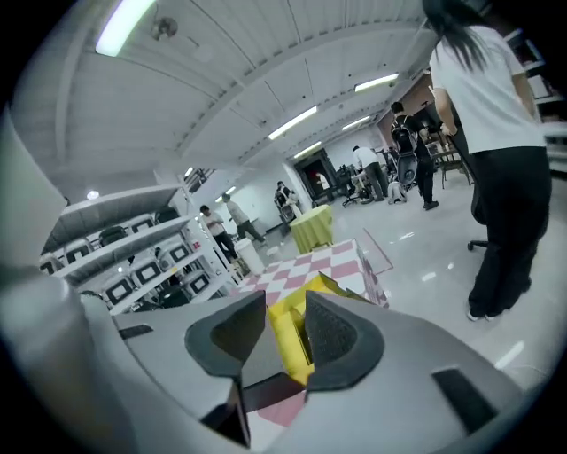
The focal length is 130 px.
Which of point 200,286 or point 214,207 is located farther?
point 214,207

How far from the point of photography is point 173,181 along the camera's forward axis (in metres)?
1.82

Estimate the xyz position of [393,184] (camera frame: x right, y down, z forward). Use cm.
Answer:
(219.5, -82.0, 219.9)

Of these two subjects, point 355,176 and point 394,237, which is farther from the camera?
point 355,176

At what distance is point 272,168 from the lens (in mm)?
4654

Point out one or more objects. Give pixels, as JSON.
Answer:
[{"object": "yellow box", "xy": [288, 332]}]

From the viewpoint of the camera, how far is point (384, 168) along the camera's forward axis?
3.08 meters

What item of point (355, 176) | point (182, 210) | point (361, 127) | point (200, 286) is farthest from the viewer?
point (361, 127)

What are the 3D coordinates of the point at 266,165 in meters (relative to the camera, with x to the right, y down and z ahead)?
(-0.698, -2.225, 4.668)

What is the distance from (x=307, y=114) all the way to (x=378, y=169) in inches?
82.71

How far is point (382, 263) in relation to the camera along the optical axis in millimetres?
1269

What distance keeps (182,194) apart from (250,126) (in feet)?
7.05

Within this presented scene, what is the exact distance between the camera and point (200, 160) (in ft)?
8.44

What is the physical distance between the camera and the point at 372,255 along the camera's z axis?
148.3 cm

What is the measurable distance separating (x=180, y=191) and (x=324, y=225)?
2329 millimetres

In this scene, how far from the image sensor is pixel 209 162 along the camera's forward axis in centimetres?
282.4

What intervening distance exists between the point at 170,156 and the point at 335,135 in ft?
17.28

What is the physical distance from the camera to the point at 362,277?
1.043 feet
